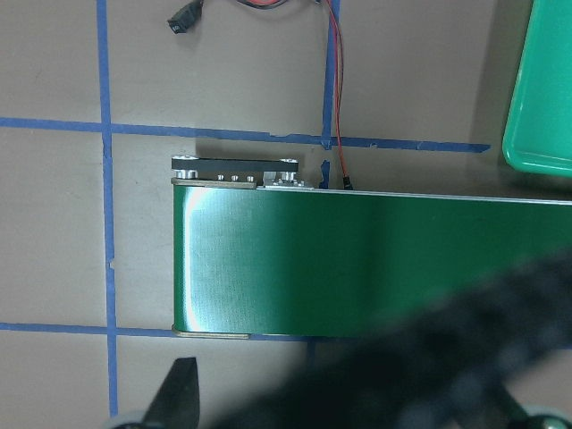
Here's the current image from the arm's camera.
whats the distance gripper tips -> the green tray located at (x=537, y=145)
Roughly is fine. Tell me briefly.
Around 43 centimeters, I'd say.
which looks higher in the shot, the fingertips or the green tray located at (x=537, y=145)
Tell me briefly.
In the shot, the green tray located at (x=537, y=145) appears higher than the fingertips.
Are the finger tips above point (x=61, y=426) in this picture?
Yes.
